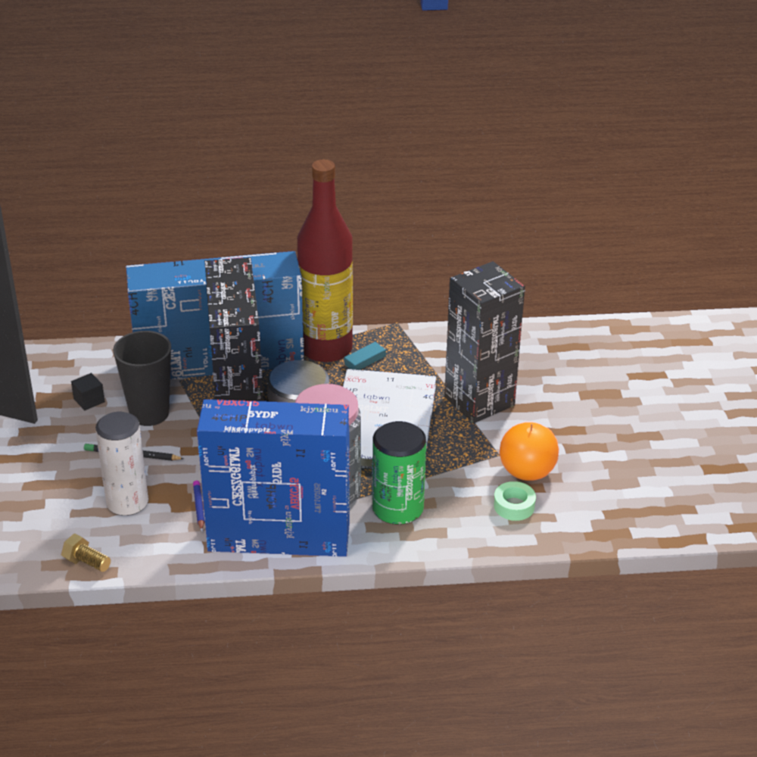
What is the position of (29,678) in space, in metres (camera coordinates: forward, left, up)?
(2.557, 0.593, -0.510)

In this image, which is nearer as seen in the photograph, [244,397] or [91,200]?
[244,397]

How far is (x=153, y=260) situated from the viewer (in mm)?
3543

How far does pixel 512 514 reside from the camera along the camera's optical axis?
1892 millimetres

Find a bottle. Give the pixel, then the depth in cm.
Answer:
(325, 272), 205.1 cm

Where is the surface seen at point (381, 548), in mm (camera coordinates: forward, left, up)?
(1858, -3, -210)

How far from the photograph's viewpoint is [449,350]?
6.657 ft

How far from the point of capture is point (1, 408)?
73.73 inches

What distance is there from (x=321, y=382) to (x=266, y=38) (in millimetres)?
2613

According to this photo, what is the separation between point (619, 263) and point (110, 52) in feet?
5.648

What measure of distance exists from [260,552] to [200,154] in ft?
7.384

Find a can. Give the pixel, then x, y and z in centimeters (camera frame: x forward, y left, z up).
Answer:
(398, 472), at (183.0, -2.4, -11.5)

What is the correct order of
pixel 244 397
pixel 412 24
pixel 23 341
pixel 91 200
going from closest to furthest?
pixel 23 341, pixel 244 397, pixel 91 200, pixel 412 24

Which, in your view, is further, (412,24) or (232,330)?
(412,24)

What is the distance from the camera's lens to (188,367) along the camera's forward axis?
2.105 metres

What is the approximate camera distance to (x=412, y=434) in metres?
1.840

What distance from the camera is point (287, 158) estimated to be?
12.836 feet

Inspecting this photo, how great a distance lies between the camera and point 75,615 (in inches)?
105.06

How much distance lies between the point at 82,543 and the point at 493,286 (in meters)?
0.613
